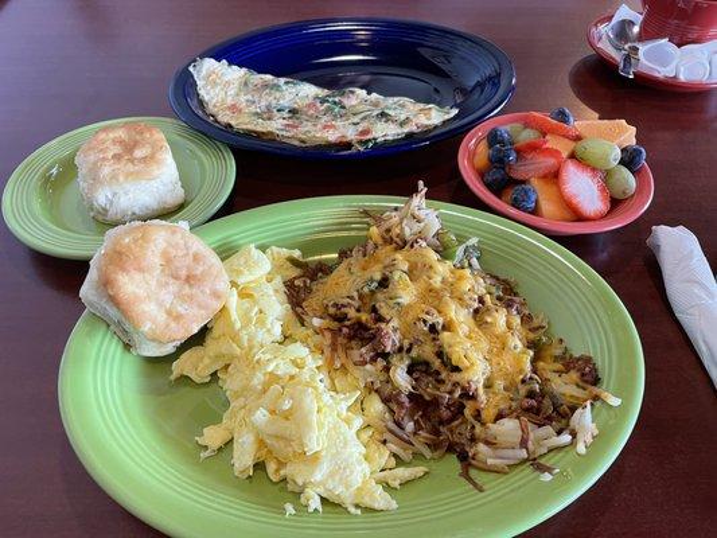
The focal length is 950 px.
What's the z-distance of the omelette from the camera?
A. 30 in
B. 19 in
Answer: A
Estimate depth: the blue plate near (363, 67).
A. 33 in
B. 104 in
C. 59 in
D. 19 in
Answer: A
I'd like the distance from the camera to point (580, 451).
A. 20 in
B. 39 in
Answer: A
